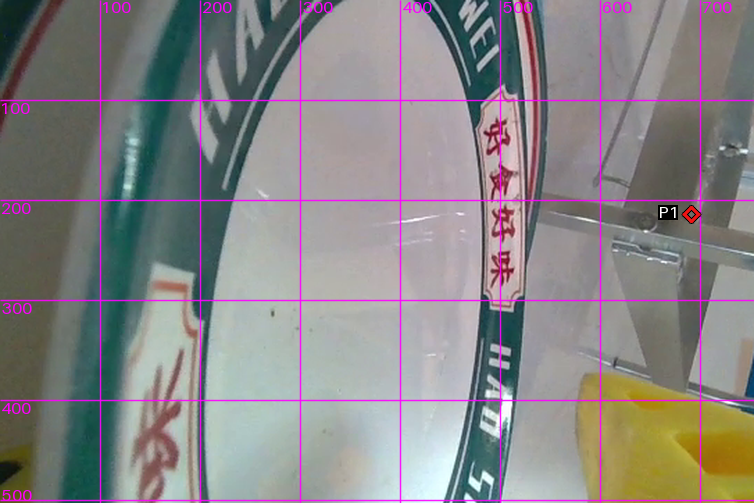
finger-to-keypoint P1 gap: 7.9 inches.
